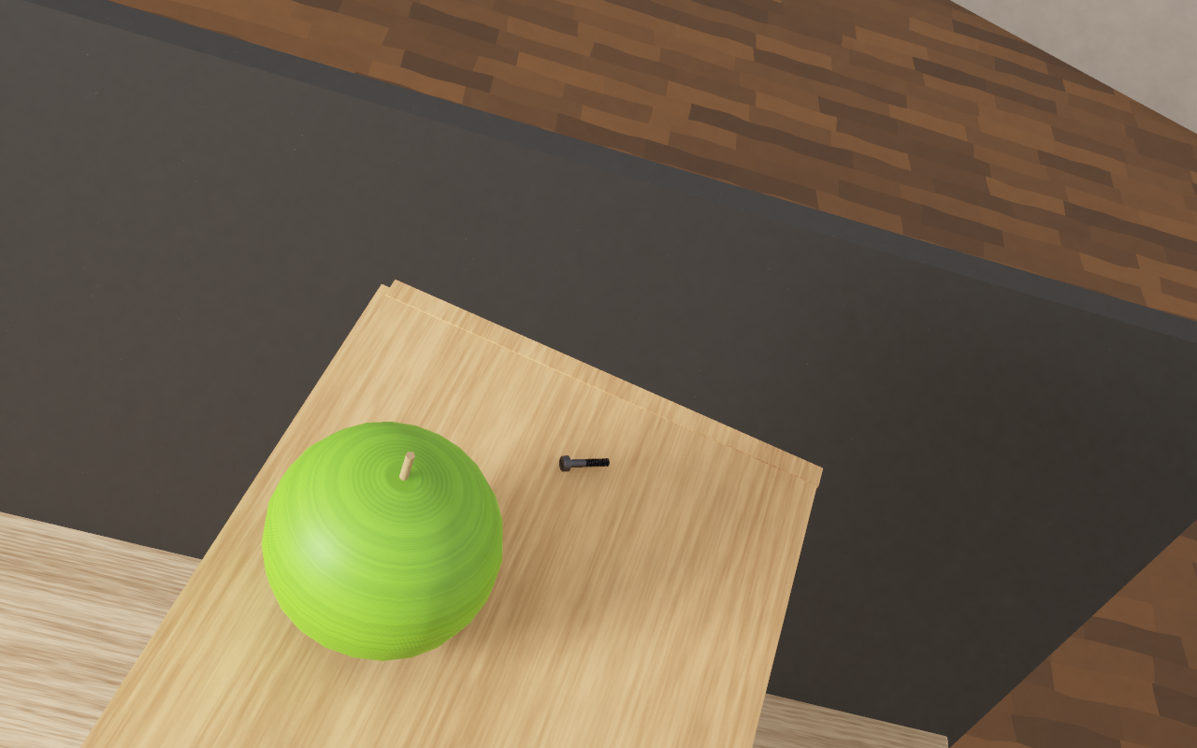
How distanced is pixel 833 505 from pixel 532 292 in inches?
10.97

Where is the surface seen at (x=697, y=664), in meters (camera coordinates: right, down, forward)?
(0.032, 0.094, 0.440)

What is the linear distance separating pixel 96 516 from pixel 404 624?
0.75 m

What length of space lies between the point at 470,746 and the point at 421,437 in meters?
0.09

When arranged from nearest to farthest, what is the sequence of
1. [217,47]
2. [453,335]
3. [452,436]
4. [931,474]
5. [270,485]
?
1. [270,485]
2. [452,436]
3. [453,335]
4. [217,47]
5. [931,474]

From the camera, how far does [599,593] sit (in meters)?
0.45

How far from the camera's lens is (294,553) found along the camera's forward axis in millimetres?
370

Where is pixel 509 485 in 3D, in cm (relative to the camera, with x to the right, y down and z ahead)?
(-3.1, 3.8, 46.5)

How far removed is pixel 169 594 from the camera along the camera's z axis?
1048 millimetres

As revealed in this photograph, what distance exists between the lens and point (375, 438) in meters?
0.38

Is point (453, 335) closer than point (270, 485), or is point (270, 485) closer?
point (270, 485)

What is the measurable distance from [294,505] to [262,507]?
6.2 centimetres

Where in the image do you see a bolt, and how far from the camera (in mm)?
[581, 463], 475 mm

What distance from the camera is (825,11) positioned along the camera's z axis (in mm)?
3322

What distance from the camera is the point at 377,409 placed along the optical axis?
0.47 m

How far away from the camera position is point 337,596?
36.6 cm

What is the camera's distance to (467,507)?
14.97 inches

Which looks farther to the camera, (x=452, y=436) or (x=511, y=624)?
(x=452, y=436)
